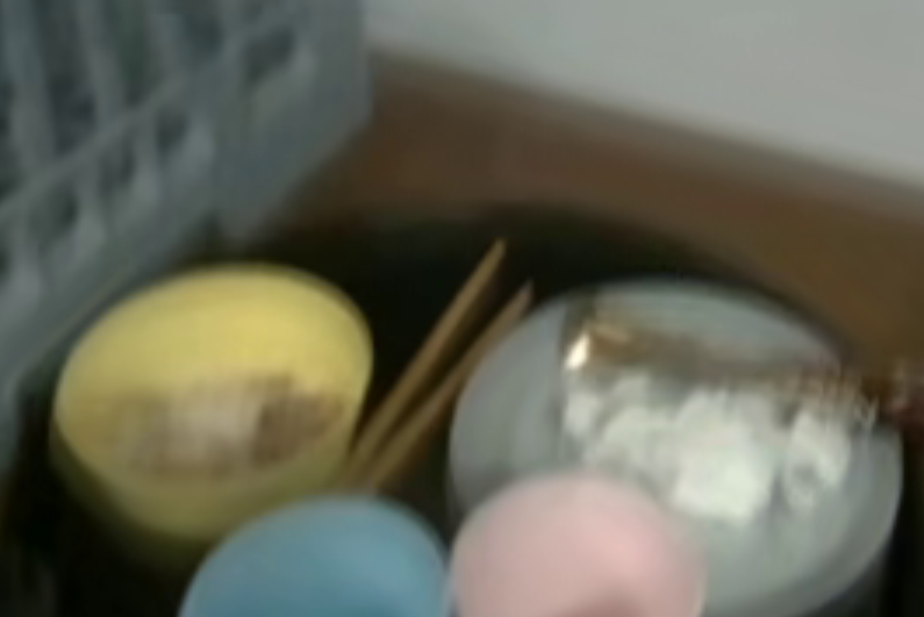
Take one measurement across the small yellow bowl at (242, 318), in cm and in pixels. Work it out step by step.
True span: about 12.9 cm
Edge pixels: (67, 479), (361, 320)
Span in the image = sqrt((361 - 67)^2 + (479 - 320)^2) = 334 px
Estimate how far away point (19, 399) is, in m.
0.468
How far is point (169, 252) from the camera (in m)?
0.543
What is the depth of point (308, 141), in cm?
64.6
